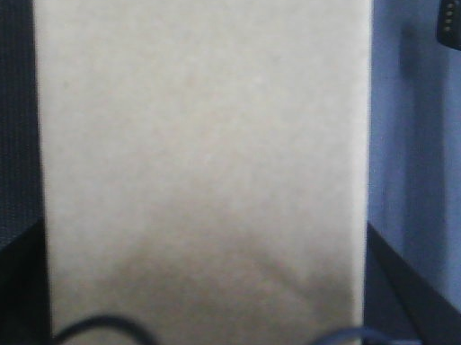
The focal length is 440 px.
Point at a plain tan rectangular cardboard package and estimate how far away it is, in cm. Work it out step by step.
Position in the image: (203, 39)
Opposite edges: (41, 130), (366, 130)
Size in the image = 366 - 41 = 325 px
Actual size ≈ 5.4 cm
Distance = focal length * actual size / size in the image = 440 * 5.4 / 325 = 7.3 cm
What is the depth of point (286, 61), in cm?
7.3
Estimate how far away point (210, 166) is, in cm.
7.4
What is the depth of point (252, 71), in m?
0.073
